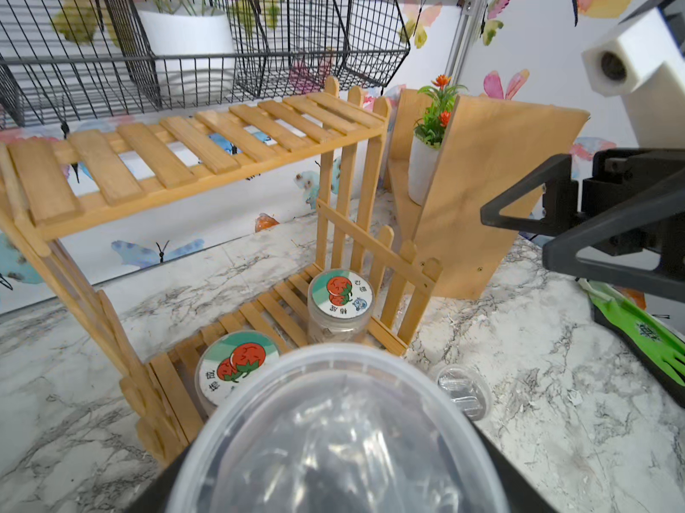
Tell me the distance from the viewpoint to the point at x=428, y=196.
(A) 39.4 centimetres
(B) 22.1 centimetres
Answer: (A)
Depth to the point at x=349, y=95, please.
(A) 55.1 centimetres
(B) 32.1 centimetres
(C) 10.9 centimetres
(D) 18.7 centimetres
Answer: (B)
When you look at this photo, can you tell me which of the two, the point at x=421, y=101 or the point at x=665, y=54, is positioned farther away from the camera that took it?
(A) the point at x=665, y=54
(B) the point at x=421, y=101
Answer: (B)
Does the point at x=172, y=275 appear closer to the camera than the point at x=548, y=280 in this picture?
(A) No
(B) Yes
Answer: (B)
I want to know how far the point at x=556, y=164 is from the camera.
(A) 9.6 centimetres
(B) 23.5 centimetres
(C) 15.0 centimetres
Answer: (B)
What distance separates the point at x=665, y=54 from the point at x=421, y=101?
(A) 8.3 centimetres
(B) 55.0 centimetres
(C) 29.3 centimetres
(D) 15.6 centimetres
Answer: (B)
